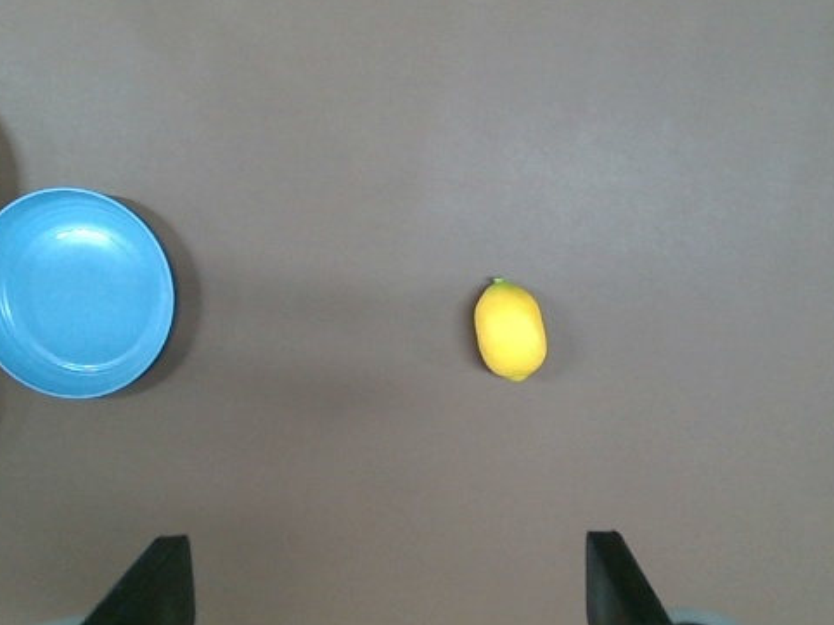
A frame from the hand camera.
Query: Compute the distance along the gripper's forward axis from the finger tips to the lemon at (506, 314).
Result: 401 millimetres
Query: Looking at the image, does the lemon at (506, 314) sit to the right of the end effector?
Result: yes
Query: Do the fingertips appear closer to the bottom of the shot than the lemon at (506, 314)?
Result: yes
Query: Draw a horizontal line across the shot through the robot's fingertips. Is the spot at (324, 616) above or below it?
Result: below
